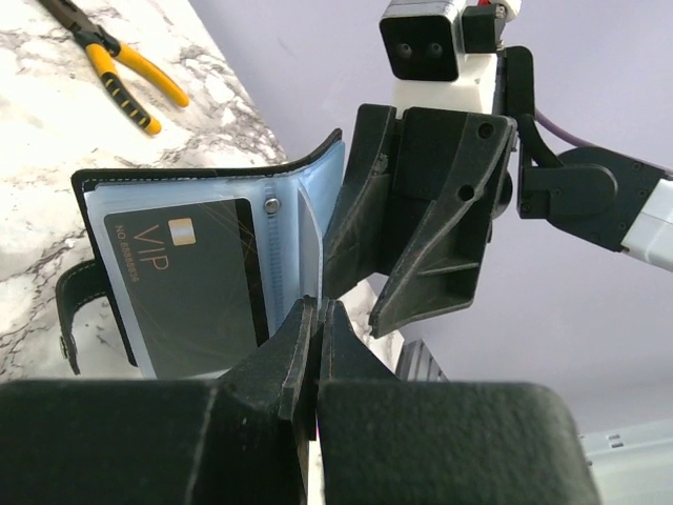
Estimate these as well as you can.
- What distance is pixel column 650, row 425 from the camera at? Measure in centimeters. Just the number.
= 60
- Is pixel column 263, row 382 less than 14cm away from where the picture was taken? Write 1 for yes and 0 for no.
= 1
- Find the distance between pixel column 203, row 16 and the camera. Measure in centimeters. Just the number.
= 59
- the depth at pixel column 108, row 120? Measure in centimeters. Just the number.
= 33
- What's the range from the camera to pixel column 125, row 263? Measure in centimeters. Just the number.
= 16
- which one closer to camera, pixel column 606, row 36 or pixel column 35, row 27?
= pixel column 35, row 27
